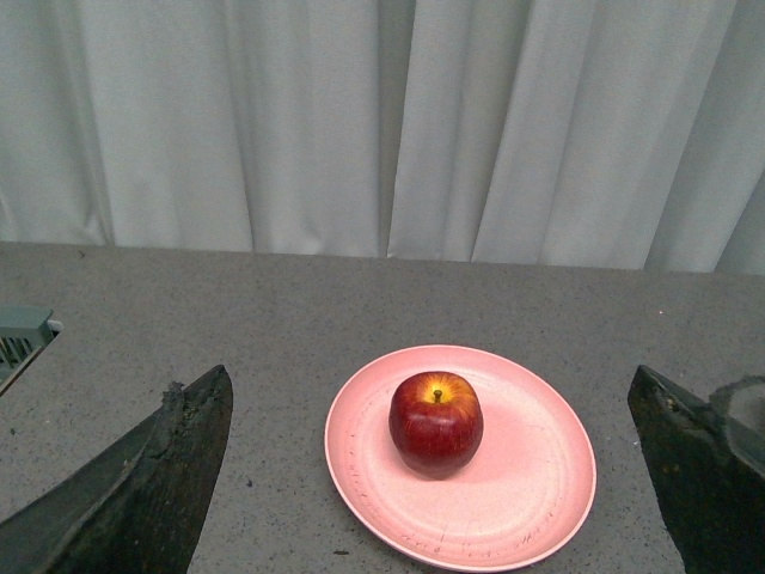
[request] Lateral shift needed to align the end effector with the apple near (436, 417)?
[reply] 1.3in right
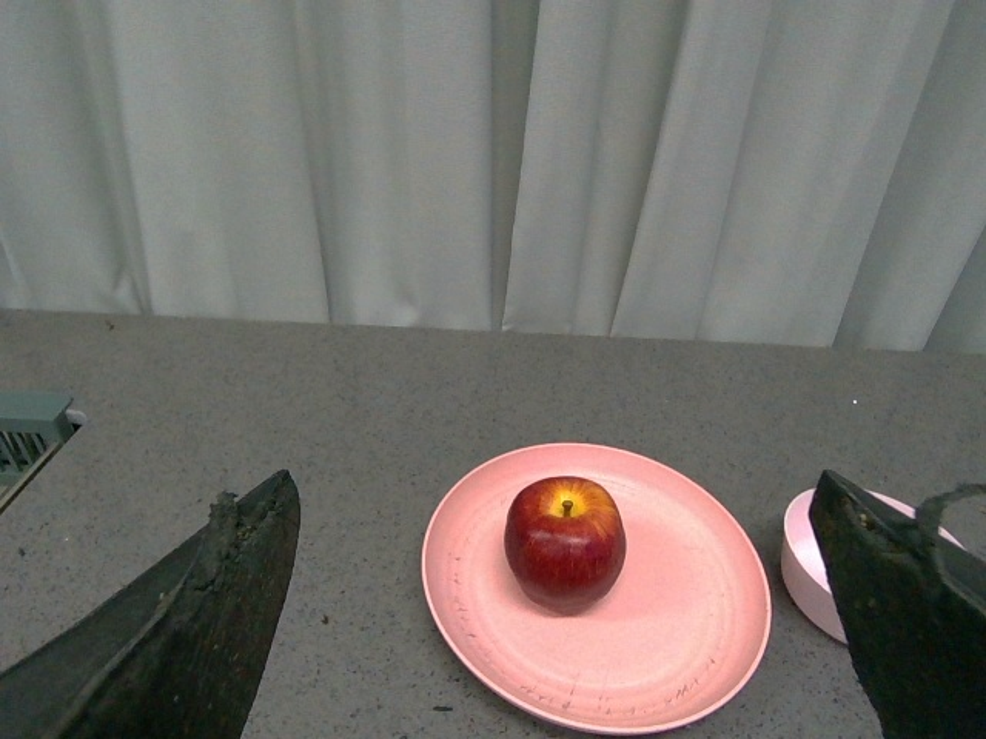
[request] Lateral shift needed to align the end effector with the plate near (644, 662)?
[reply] 3.3in right
